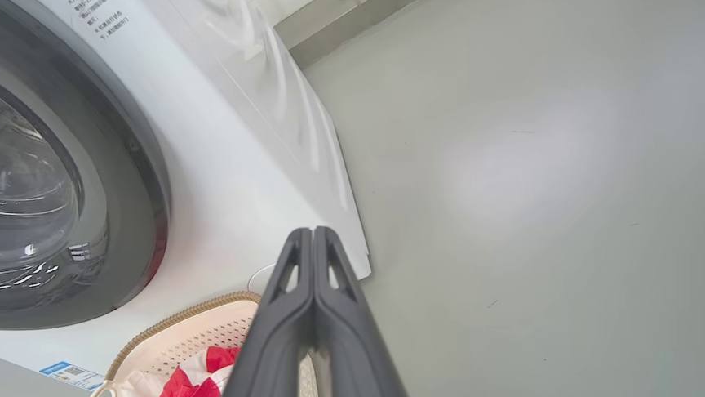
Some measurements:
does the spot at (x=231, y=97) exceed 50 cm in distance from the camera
no
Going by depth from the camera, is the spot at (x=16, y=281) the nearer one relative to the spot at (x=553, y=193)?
yes
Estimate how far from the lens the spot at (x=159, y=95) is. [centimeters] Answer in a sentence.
From where the picture was taken, the spot at (x=159, y=95) is about 36.2 cm away.
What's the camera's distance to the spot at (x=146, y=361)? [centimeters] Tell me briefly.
The scene depth at the spot at (x=146, y=361) is 58.8 cm.
